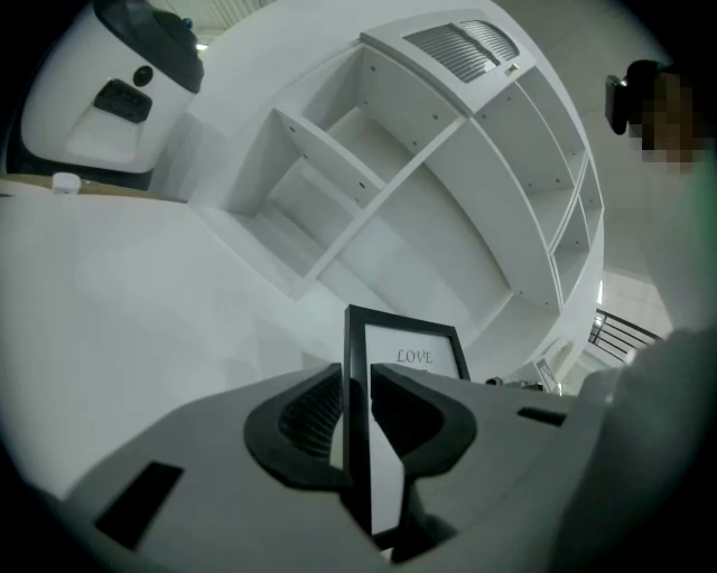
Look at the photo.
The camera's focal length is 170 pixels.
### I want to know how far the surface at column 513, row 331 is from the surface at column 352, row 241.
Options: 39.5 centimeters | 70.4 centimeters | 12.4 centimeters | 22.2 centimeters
70.4 centimeters

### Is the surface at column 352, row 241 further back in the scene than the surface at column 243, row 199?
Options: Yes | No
Yes

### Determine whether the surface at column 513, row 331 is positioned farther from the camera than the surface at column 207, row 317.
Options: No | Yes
Yes

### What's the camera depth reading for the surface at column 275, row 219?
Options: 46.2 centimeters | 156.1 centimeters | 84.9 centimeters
46.2 centimeters

